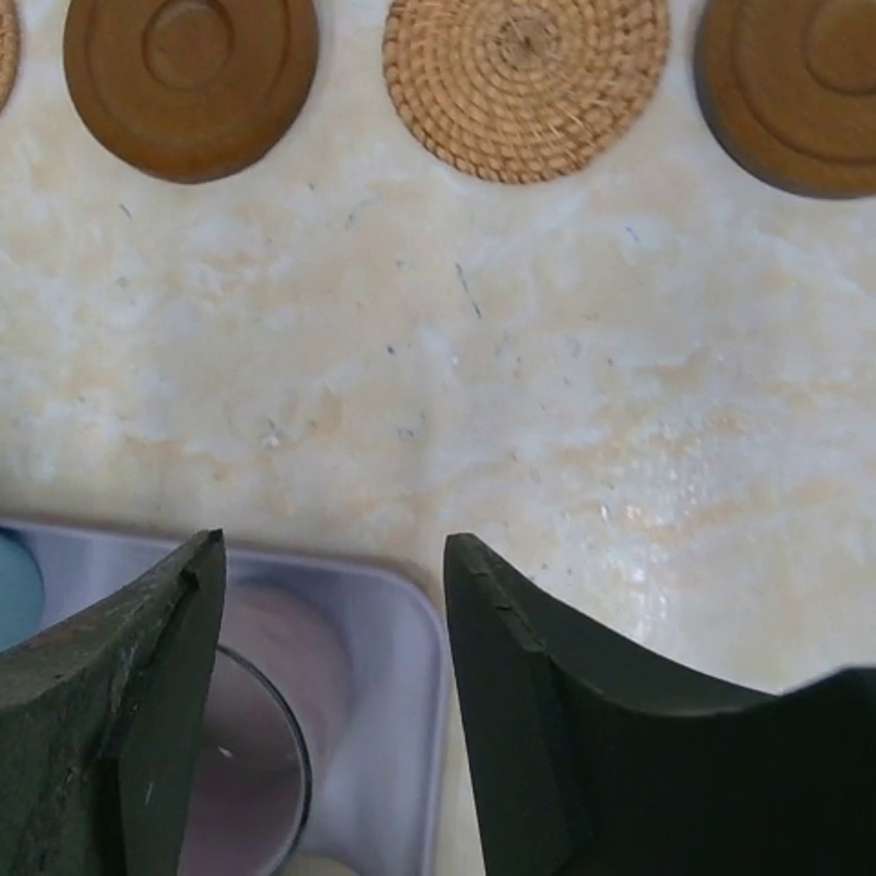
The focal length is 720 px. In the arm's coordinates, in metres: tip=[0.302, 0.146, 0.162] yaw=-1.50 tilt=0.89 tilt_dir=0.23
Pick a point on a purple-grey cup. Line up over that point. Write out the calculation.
Purple-grey cup: at (252, 730)
Going straight down, the gripper lands at: (406, 492)
Offset right in the picture ≈ -0.064 m
Offset up in the picture ≈ -0.103 m
Picture right, in the arm's axes = (cos(yaw), sin(yaw)) = (cos(-1.50), sin(-1.50)) = (0.071, -0.997)
Picture up, in the arm's axes = (-sin(yaw), cos(yaw)) = (0.997, 0.071)
Move = offset right · picture right + offset up · picture up = -0.064 · (0.071, -0.997) + (-0.103) · (0.997, 0.071) = (-0.107, 0.056) m
Target = tip + move = (0.302, 0.146) + (-0.107, 0.056) = (0.195, 0.202) m
Distance to move = √((-0.107)² + 0.056²) = 0.121 m
Lined up to begin with (within 0.02 m)? 0.121 ≥ 0.02, so no
